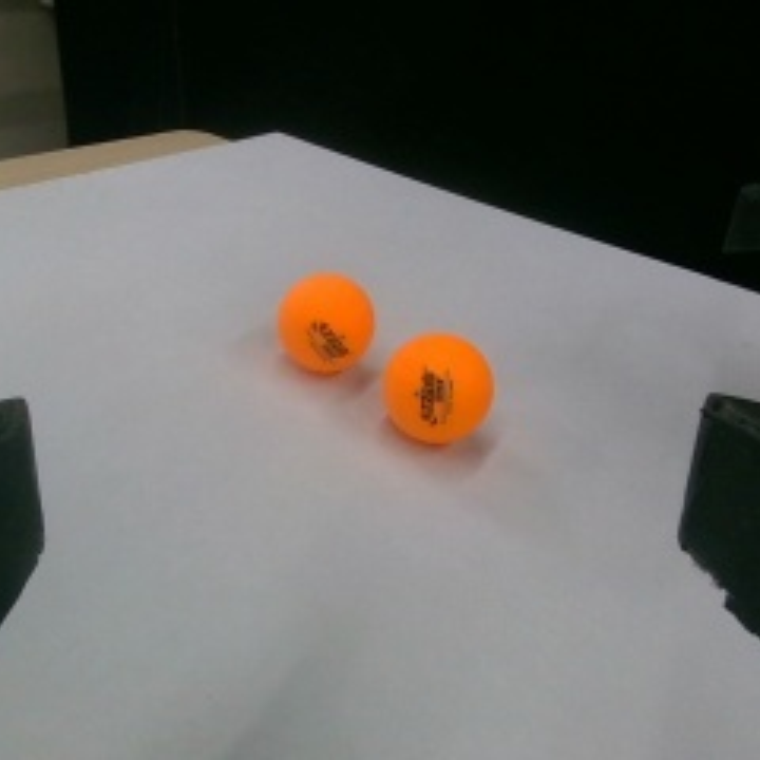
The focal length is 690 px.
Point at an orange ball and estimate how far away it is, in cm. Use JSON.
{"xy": [438, 372], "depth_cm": 23.5}
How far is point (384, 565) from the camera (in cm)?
20.8
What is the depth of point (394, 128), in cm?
98.0
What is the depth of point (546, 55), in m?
0.79
